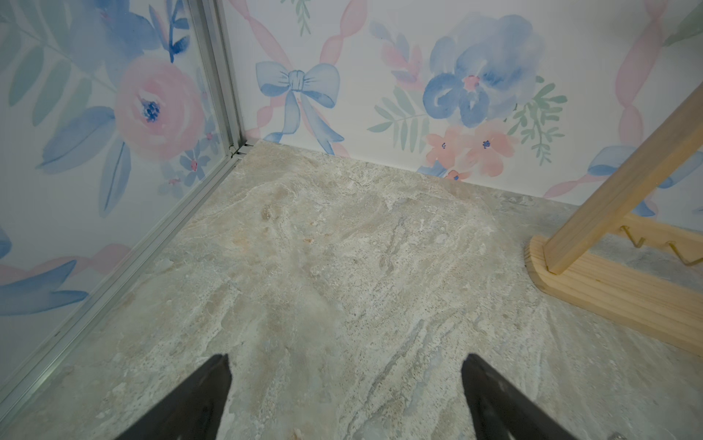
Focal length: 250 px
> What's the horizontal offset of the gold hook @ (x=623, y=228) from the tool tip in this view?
Right 28.8 centimetres
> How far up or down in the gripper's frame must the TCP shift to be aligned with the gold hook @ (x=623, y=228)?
Down 3.0 centimetres
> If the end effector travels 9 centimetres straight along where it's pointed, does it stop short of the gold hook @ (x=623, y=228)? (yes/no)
Yes
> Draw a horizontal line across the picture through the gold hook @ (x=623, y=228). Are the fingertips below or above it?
Below
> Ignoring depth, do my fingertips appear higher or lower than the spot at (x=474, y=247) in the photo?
Lower
